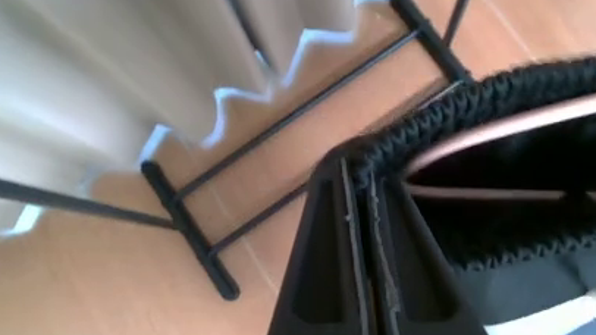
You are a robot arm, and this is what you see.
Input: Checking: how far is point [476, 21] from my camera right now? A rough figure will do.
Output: around 1.18 m
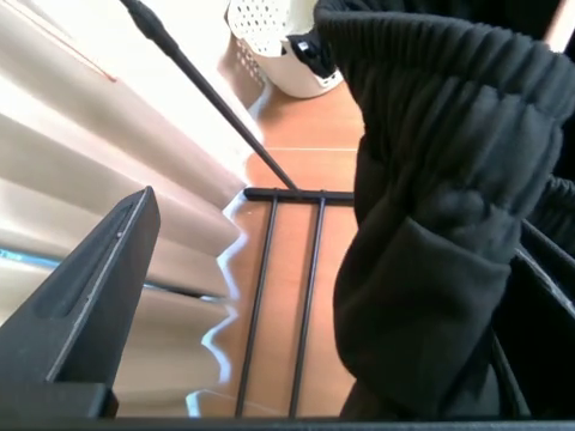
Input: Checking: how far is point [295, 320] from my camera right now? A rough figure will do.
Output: around 1.19 m
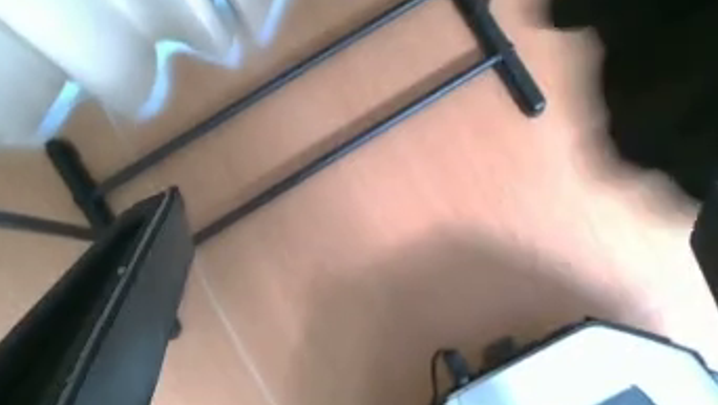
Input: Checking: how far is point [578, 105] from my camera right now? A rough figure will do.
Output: around 1.19 m
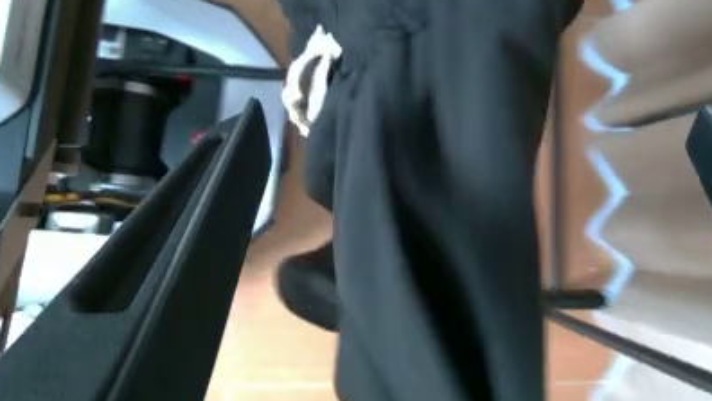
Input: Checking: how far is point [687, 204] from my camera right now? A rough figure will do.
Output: around 0.98 m
